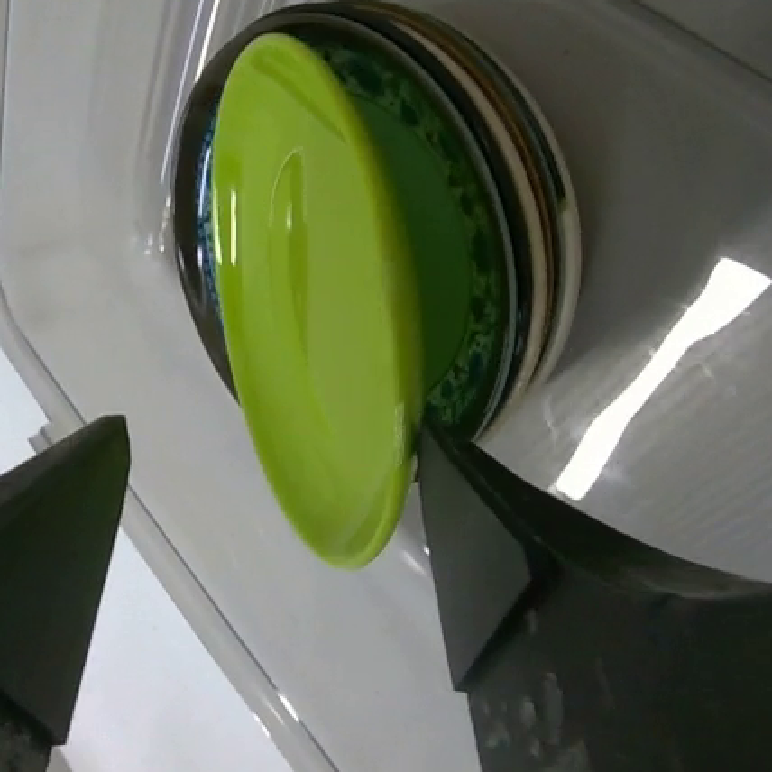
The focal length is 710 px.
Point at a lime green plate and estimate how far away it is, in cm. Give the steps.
Location: (314, 271)
Endpoints: (276, 35), (361, 564)
Size in pixels = sqrt((361 - 276)^2 + (564 - 35)^2) = 536 px
Real size: about 13.5 cm
Distance from the camera = focal length * real size / size in pixels = 710 * 13.5 / 536 = 17.9 cm
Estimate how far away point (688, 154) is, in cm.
18.8
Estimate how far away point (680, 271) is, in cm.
19.8
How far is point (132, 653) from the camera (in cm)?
60.5
